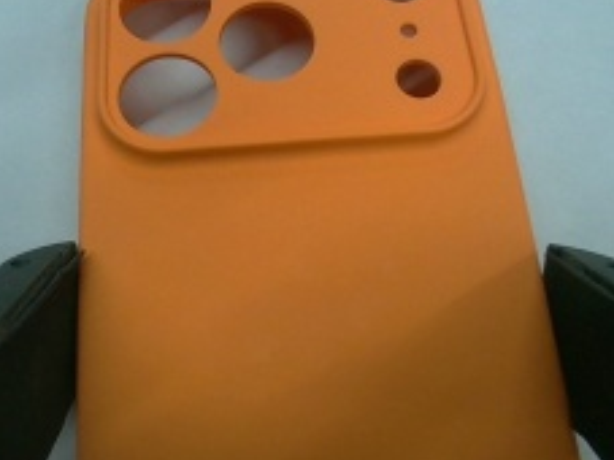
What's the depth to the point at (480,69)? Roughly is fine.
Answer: 10 cm
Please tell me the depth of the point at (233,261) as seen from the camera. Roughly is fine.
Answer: 8 cm
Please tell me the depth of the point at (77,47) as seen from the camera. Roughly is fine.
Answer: 12 cm
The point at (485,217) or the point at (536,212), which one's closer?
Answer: the point at (485,217)
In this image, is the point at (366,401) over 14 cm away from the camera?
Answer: no
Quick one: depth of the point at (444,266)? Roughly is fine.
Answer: 9 cm
